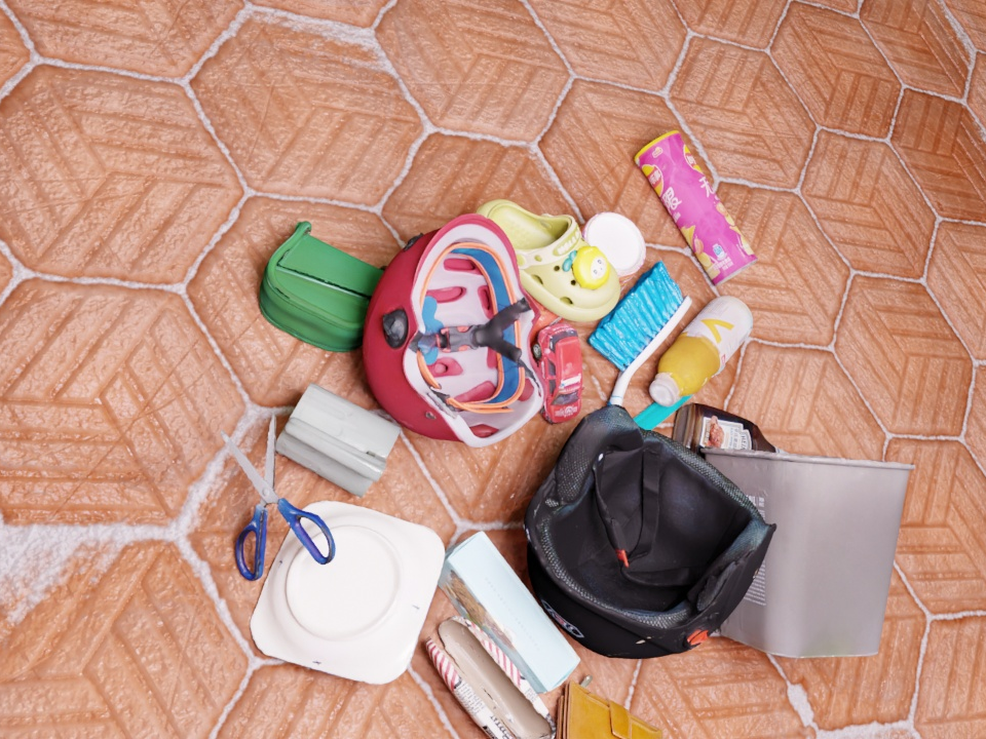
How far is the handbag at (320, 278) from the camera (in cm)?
102.9
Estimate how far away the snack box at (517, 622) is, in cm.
98.0
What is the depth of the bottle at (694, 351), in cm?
120.2
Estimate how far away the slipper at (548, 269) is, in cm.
105.6
